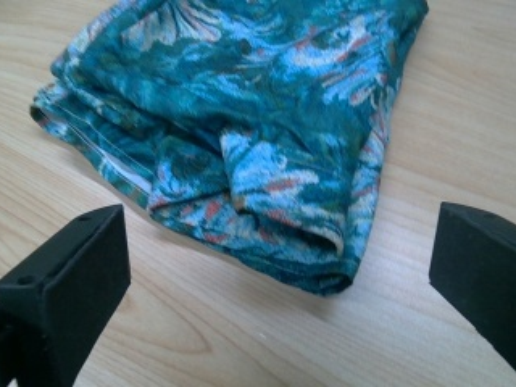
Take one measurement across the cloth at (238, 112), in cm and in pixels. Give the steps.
True span: about 19.8 cm
Edges: (51, 64), (384, 150)
Apparent span = sqrt((384 - 51)^2 + (150 - 64)^2) = 344 px
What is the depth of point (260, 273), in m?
0.161
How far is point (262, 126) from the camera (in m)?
0.157
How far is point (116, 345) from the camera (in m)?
0.144
